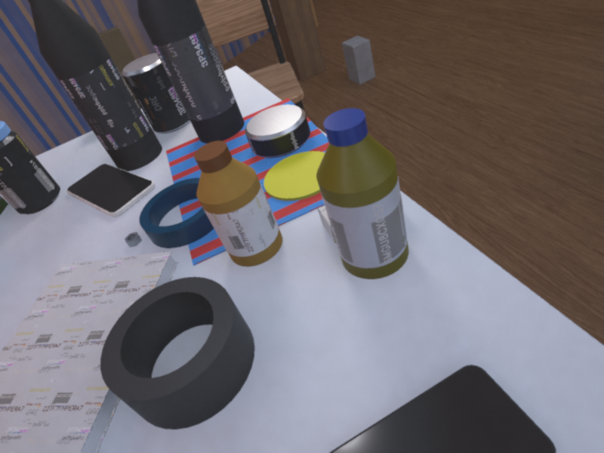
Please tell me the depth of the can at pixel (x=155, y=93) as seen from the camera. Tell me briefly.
Somewhere near 66.6 centimetres.
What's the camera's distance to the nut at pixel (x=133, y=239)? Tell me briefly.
Its depth is about 49.8 centimetres.
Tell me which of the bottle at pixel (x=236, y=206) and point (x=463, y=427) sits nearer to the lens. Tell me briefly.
Point (x=463, y=427) is nearer.
